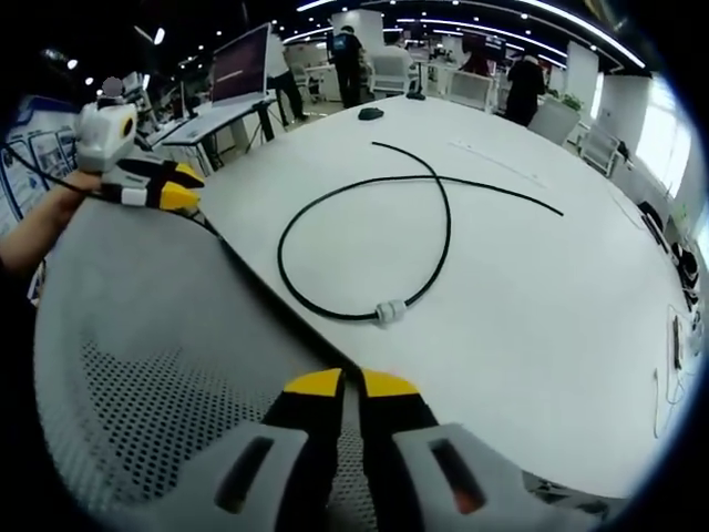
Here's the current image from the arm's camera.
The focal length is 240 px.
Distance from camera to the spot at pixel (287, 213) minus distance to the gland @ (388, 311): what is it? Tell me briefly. My estimate is 12.4 centimeters.
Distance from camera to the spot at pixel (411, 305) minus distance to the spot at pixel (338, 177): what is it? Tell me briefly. My estimate is -17.1 centimeters.
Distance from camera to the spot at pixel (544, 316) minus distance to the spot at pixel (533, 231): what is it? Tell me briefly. My estimate is -9.1 centimeters.
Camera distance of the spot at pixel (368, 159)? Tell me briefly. I'd say 47.4 centimeters.
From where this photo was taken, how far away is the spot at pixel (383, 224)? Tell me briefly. Around 34.1 centimeters.
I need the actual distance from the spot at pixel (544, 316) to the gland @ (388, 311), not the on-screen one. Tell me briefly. 21.6 centimeters or so.
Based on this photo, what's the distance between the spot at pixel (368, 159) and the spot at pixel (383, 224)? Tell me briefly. 22.0 centimeters or so.
